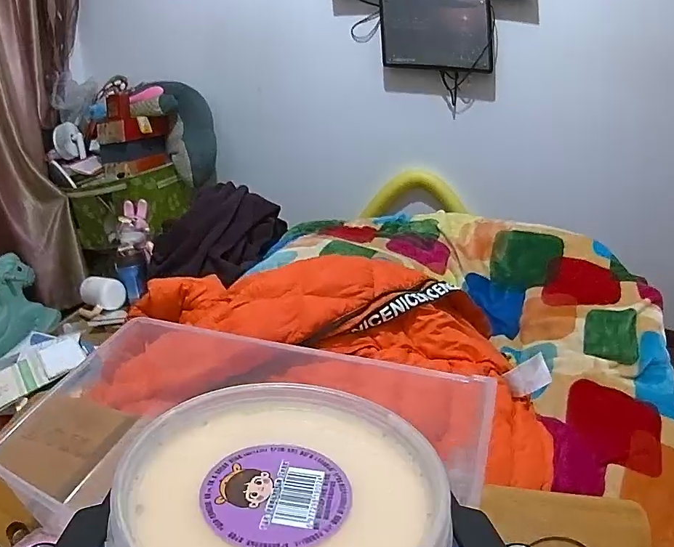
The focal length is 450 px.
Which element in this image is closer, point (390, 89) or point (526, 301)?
point (526, 301)

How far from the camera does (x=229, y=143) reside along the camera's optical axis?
6.128 feet

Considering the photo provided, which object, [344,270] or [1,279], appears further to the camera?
[1,279]

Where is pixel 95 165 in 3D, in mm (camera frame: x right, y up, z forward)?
(-990, 496, 1675)

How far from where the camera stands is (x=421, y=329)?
43.1cm

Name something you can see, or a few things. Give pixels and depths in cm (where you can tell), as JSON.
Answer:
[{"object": "purple label", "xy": [281, 511], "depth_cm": 7.1}, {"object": "orange jacket", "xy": [356, 338], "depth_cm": 41.2}, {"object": "patchwork quilt", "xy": [596, 322], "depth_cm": 63.4}, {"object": "clear bin", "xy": [166, 380]}]

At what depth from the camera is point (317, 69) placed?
1.649 m

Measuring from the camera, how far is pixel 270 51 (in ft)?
5.460

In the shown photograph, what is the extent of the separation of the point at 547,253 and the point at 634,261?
3.511ft

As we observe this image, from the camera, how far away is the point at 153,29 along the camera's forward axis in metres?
1.720

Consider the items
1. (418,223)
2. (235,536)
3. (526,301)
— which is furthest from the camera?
(418,223)

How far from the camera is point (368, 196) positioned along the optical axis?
5.935 feet

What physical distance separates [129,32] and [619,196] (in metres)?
2.193

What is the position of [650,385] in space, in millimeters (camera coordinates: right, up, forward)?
(475, -137, 537)

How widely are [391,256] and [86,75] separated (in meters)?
1.960

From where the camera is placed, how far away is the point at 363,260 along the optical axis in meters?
0.471

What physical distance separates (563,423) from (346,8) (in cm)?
159.0

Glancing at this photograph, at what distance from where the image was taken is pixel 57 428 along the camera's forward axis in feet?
0.754
